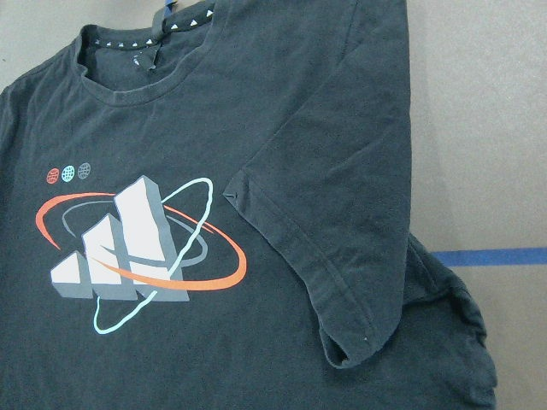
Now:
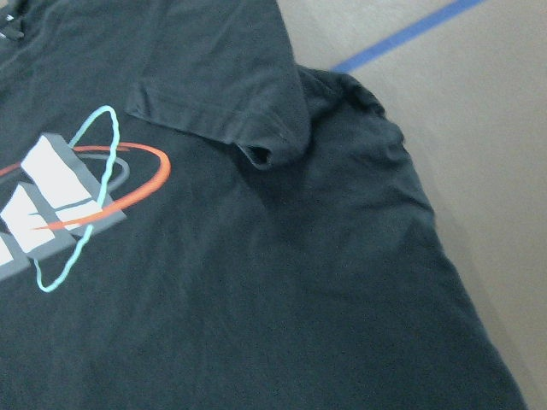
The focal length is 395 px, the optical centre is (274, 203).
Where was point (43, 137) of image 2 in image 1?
[142, 179]
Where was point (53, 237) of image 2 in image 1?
[119, 282]
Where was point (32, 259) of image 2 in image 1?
[96, 294]
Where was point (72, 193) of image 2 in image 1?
[149, 249]
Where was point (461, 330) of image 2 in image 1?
out of view
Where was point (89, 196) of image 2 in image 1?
[163, 259]
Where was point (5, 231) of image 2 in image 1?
[82, 253]
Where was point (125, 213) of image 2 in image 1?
[189, 296]
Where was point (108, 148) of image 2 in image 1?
[195, 221]
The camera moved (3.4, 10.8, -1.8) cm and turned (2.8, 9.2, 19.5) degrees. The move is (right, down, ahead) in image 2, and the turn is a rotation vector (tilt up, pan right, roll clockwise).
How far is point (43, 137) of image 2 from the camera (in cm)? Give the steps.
In image 1: (142, 179)
Lens distortion: small
Corrected for the turn = (142, 179) rotated by (-2.8, -9.2, -19.5) degrees = (71, 257)
Shift in y = 257 - 137 = 120 px
Pixels from centre = 257 - 203 = 54 px
Depth = (focal length * move down - pixels from centre * move ahead) / shift = (395 * 10.8 - 54 * (-1.8)) / 120 = (4266 - (-97.2)) / 120 = 4363.2 / 120 = 36.4 cm
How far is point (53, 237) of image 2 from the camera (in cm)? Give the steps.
In image 1: (119, 282)
Lens distortion: small
Corrected for the turn = (119, 282) rotated by (-2.8, -9.2, -19.5) degrees = (82, 372)
Shift in y = 372 - 237 = 135 px
Pixels from centre = 372 - 203 = 169 px
Depth = (focal length * move down - pixels from centre * move ahead) / shift = (395 * 10.8 - 169 * (-1.8)) / 135 = (4266 - (-304.2)) / 135 = 4570.2 / 135 = 33.9 cm
